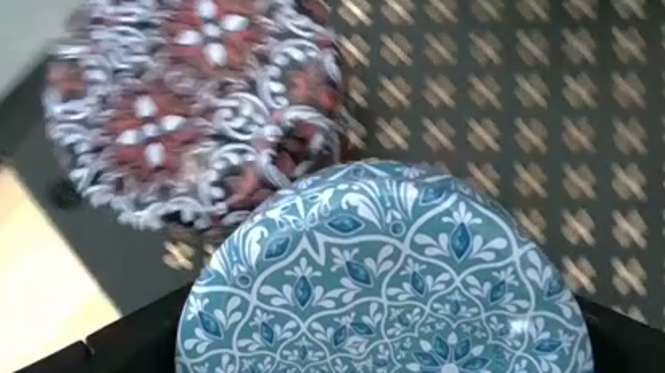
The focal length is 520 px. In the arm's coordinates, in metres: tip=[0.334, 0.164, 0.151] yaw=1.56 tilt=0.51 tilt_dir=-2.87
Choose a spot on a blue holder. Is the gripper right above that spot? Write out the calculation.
Blue holder: pixel (384, 330)
Going straight down, the gripper lands at: (368, 302)
Error right in the image ≈ 0.005 m
Error up in the image ≈ -0.003 m
Image right, in the arm's axes = (cos(yaw), sin(yaw)) = (cos(1.56), sin(1.56)) = (0.011, 1.000)
Image up, in the arm's axes = (-sin(yaw), cos(yaw)) = (-1.000, 0.011)
Move = error right × image right + error up × image up = 0.005 × (0.011, 1.000) + (-0.003) × (-1.000, 0.011) = (0.003, 0.005) m
Goal = tip + move = (0.334, 0.164) + (0.003, 0.005) = (0.337, 0.169) m
Length of the move = √(0.003² + 0.005²) = 0.006 m
Lined up (within 0.02 m)? 0.006 < 0.02, so yes
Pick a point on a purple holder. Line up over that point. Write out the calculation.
Purple holder: pixel (200, 82)
Going straight down, the gripper lands at: (368, 302)
Error right in the image ≈ -0.029 m
Error up in the image ≈ 0.042 m
Image right, in the arm's axes = (cos(yaw), sin(yaw)) = (cos(1.56), sin(1.56)) = (0.011, 1.000)
Image up, in the arm's axes = (-sin(yaw), cos(yaw)) = (-1.000, 0.011)
Move = error right × image right + error up × image up = -0.029 × (0.011, 1.000) + 0.042 × (-1.000, 0.011) = (-0.042, -0.029) m
Goal = tip + move = (0.334, 0.164) + (-0.042, -0.029) = (0.292, 0.135) m
Length of the move = √((-0.042)² + (-0.029)²) = 0.051 m
Lined up before the move (within 0.02 m)? 0.051 ≥ 0.02, so no
